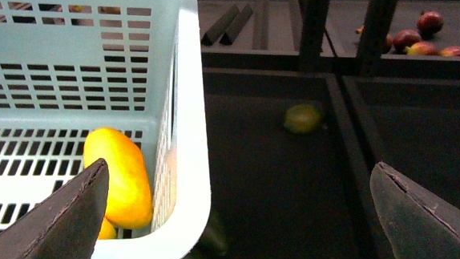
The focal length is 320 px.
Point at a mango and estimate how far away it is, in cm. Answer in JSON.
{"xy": [119, 178], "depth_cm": 29.7}
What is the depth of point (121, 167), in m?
0.30
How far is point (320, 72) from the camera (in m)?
0.84
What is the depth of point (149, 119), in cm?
41.1
